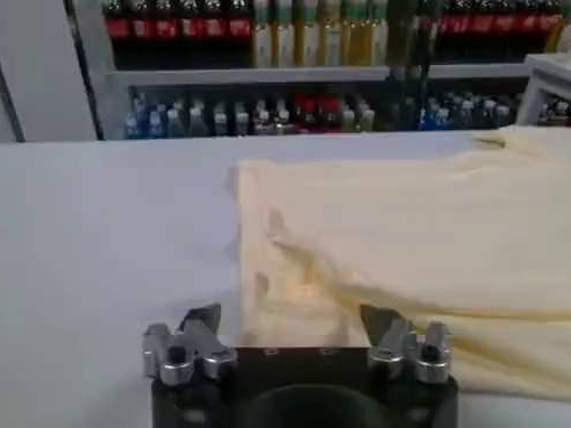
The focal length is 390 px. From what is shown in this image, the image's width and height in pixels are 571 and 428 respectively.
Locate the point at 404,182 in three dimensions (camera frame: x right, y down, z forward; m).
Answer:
(0.129, -0.035, 0.424)

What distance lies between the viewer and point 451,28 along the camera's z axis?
1.222 metres

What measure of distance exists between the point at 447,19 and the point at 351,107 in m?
0.391

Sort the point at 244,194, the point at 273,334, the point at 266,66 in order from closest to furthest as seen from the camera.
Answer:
the point at 273,334, the point at 244,194, the point at 266,66

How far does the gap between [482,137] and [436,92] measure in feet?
3.410

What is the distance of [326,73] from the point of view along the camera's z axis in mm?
1216

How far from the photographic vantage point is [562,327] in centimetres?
25.6

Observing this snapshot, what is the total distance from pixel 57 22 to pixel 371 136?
1.682m

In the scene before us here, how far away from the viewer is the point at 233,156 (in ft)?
1.554

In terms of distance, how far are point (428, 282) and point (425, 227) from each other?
0.260 ft

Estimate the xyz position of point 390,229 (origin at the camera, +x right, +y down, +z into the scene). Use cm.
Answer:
(9.4, 1.4, 35.0)

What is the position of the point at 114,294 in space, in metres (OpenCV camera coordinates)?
(-0.122, 0.058, 0.267)

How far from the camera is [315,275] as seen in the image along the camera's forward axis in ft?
0.949

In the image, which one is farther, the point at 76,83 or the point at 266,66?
the point at 76,83

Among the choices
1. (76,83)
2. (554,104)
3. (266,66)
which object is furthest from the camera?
(76,83)

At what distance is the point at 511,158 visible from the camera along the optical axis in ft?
1.596

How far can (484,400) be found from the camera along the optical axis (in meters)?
0.210

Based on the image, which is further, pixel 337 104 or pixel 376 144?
pixel 337 104

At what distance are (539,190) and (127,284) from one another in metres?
0.418

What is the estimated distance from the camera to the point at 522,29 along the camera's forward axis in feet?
4.088

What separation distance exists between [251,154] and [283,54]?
832 mm

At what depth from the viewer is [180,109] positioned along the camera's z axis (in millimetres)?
1266

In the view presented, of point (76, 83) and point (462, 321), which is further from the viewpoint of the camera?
point (76, 83)
